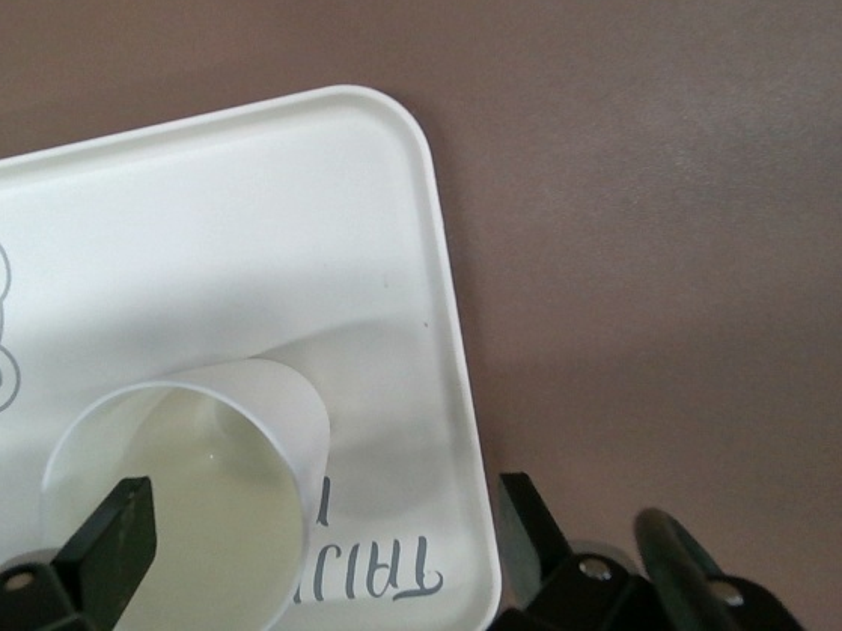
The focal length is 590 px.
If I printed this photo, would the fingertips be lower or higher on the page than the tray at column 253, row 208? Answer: lower
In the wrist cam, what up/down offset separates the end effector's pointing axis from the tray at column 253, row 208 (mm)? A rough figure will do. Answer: up: 77
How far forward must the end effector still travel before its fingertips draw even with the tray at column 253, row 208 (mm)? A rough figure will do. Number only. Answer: 77
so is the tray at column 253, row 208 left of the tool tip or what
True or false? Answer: true
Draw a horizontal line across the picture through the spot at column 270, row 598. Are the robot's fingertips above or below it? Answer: above
